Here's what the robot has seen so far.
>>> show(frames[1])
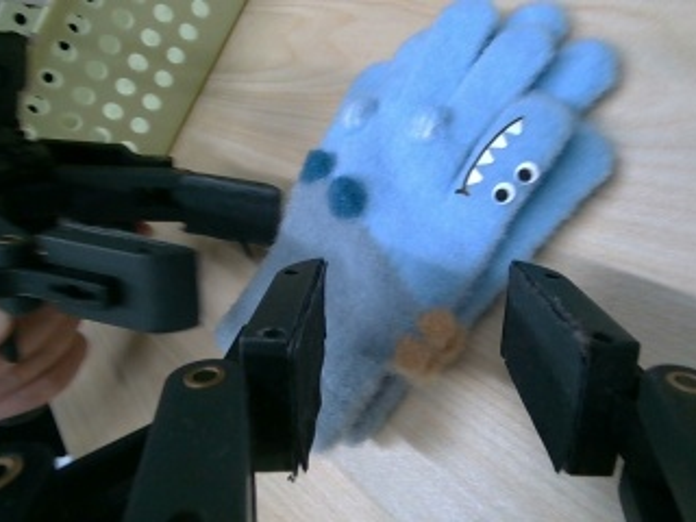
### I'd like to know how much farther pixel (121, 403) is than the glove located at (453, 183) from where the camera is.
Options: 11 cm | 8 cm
11 cm

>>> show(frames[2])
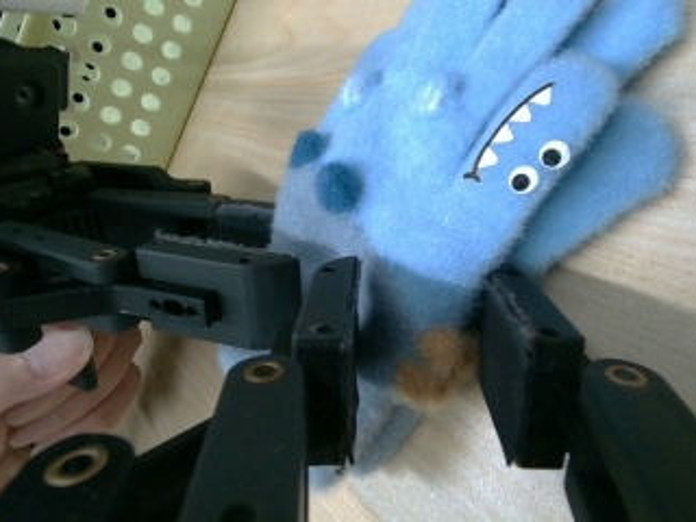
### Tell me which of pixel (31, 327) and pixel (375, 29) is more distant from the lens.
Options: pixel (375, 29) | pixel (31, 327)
pixel (375, 29)

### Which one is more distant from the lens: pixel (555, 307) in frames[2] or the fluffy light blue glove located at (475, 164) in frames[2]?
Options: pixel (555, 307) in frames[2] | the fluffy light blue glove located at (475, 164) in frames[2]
the fluffy light blue glove located at (475, 164) in frames[2]

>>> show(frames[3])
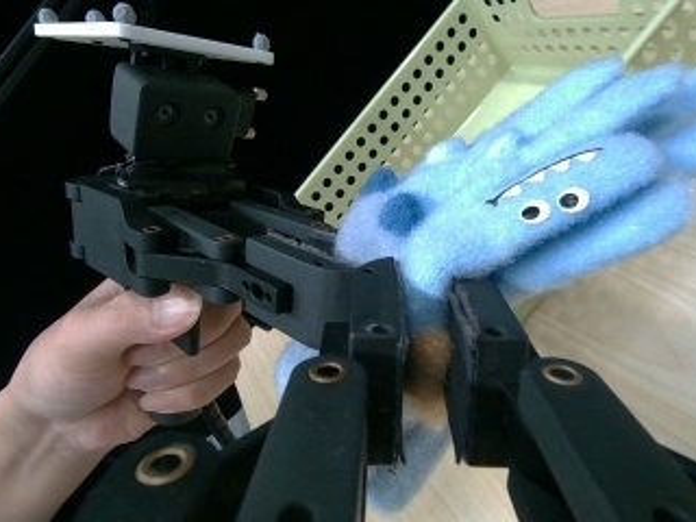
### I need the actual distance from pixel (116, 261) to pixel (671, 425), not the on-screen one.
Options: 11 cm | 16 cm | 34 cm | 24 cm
24 cm

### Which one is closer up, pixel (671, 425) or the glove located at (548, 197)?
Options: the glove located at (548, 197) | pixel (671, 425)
the glove located at (548, 197)

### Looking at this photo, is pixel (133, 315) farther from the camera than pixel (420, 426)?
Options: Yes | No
Yes

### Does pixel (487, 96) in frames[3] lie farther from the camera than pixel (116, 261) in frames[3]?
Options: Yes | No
Yes

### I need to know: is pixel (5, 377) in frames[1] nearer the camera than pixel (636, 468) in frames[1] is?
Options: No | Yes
No

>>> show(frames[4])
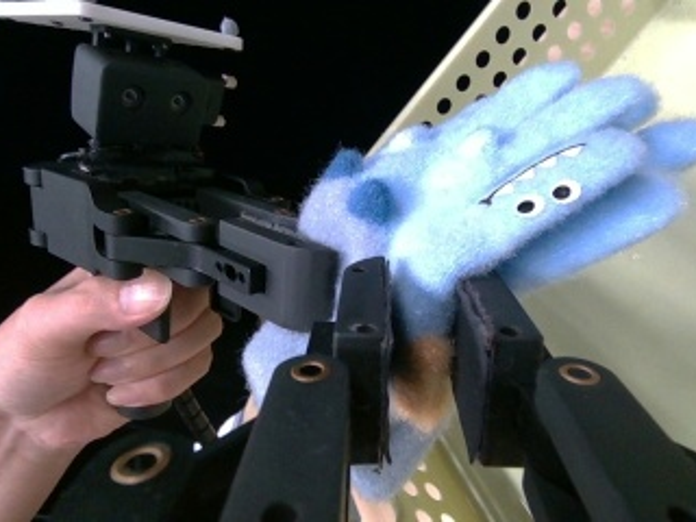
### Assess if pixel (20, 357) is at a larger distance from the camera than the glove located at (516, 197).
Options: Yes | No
Yes

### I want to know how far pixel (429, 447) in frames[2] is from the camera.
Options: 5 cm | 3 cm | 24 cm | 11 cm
11 cm

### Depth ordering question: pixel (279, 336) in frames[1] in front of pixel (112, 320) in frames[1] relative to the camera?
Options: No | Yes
Yes

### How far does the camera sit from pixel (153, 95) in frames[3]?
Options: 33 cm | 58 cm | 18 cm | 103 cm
18 cm

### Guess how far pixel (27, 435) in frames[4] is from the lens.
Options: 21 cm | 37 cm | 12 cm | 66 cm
21 cm

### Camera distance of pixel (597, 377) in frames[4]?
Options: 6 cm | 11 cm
6 cm

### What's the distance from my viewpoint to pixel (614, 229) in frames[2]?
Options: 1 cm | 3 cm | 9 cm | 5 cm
9 cm

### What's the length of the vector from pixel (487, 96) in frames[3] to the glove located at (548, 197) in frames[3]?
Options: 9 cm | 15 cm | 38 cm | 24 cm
38 cm

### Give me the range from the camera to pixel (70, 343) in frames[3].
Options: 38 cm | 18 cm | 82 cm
18 cm

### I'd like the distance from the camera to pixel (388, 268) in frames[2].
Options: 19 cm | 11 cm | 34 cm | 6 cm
11 cm

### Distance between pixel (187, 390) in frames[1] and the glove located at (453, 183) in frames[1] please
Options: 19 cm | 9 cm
9 cm

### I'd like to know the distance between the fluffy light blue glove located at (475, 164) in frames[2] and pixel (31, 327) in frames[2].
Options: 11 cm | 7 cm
11 cm

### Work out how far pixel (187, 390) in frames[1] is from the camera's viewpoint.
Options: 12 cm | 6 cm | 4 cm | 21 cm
6 cm

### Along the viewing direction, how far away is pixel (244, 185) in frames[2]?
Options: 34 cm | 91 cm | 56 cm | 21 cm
21 cm

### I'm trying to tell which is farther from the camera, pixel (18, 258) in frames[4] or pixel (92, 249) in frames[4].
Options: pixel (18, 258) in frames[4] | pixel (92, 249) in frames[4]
pixel (18, 258) in frames[4]

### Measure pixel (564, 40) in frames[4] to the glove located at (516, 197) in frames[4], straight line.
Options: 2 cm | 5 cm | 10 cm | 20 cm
20 cm

